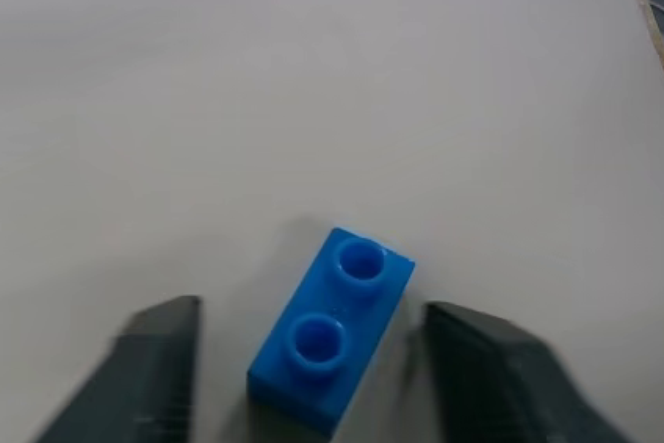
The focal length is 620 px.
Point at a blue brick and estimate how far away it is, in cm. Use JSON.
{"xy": [307, 370], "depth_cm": 8.8}
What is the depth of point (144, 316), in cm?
9.4
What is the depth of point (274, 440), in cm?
9.5
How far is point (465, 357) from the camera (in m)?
0.09
